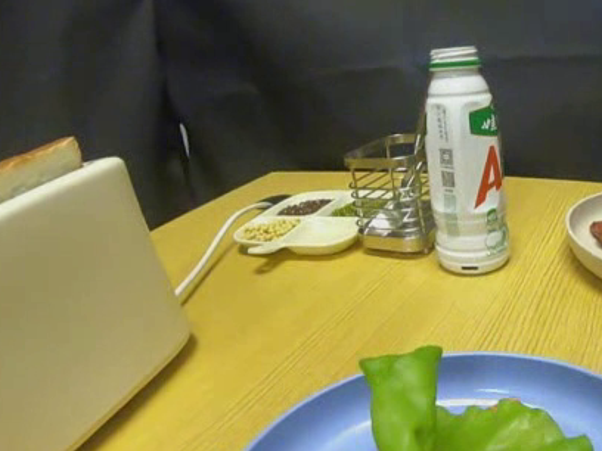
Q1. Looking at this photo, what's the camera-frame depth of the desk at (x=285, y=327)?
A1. The camera's distance to the desk at (x=285, y=327) comes out to 36.6 cm.

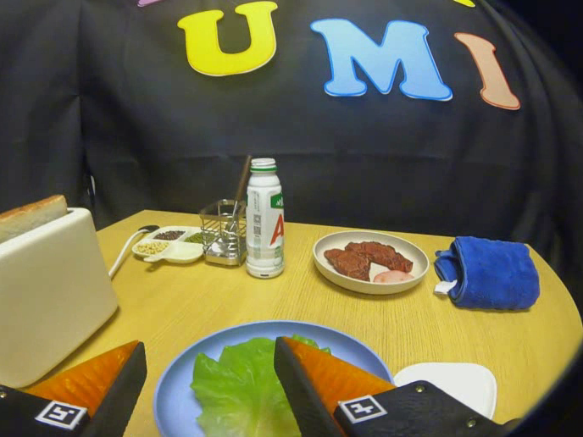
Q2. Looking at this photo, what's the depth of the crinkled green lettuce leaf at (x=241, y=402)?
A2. The camera's distance to the crinkled green lettuce leaf at (x=241, y=402) comes out to 17.9 cm.

